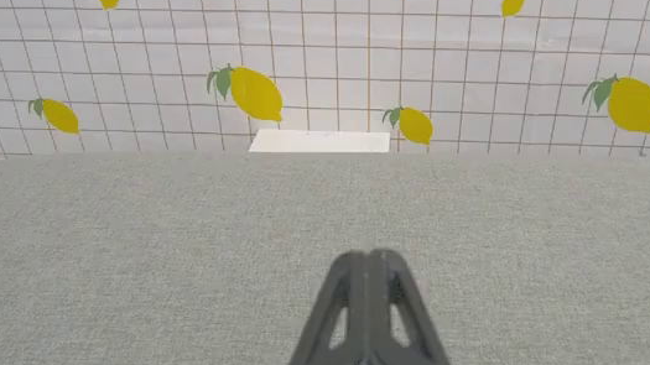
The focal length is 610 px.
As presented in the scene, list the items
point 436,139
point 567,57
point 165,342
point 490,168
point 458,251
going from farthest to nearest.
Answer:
point 436,139 > point 567,57 > point 490,168 > point 458,251 > point 165,342

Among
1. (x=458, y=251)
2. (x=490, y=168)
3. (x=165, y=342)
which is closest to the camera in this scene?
(x=165, y=342)

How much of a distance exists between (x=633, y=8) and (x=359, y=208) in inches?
26.49

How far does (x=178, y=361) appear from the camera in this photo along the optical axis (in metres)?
0.275

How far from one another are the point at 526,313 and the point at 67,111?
0.924m

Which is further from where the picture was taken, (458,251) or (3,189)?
(3,189)

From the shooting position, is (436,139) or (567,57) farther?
(436,139)

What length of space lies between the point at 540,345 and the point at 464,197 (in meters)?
0.141

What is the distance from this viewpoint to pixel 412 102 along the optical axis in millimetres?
951

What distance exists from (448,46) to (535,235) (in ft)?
1.974

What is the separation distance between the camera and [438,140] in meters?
0.979

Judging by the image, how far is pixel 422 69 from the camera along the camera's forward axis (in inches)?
36.39

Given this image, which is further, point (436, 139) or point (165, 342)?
point (436, 139)

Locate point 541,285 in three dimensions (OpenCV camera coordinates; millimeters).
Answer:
(113, 53, 307)

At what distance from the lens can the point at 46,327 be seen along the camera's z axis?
11.91 inches

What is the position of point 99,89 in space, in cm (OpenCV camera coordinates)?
(-36.2, -15.0, 99.7)

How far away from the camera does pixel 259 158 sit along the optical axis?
0.463m

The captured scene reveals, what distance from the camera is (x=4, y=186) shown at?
1.483ft

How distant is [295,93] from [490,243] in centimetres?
66.1

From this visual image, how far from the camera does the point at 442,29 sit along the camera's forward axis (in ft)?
2.922

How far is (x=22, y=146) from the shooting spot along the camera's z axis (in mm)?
1047

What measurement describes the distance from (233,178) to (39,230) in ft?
0.423

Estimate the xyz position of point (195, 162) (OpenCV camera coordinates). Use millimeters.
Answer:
(-97, -15, 459)
